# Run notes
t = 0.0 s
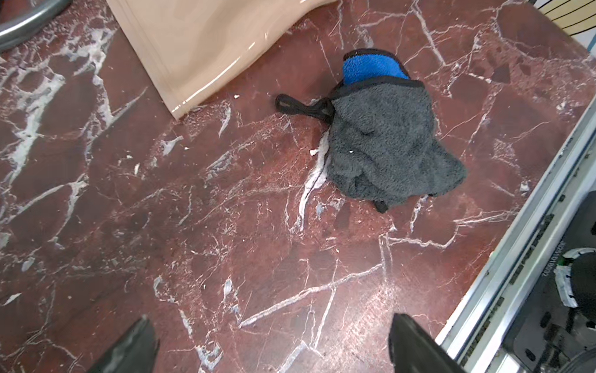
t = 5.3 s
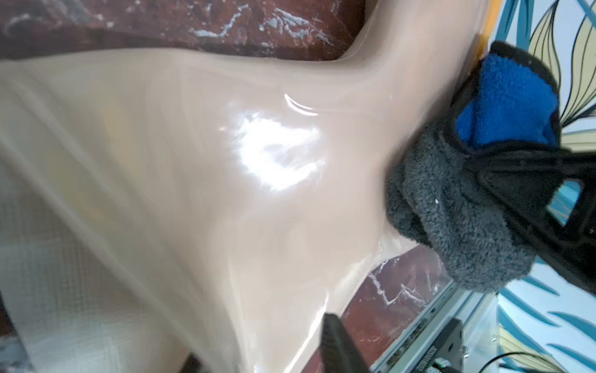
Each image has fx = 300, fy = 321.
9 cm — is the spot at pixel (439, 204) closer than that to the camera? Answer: Nope.
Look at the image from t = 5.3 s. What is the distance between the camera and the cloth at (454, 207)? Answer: About 18.6 cm.
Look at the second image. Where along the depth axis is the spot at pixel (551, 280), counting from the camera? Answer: About 53.8 cm.
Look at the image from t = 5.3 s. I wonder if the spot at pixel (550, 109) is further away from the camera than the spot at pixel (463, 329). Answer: Nope.
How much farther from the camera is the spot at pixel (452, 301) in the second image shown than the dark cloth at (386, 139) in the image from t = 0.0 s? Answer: 17.2 cm.
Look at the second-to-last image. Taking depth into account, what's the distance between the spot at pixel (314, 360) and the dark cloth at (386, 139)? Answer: About 19.4 cm.
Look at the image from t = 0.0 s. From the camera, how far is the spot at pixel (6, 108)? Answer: About 26.8 cm.
